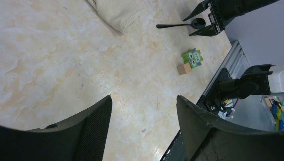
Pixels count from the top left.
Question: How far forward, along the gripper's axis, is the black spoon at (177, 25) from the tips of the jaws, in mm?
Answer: 319mm

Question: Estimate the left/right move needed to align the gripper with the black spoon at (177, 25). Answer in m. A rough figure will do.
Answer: Right 0.10m

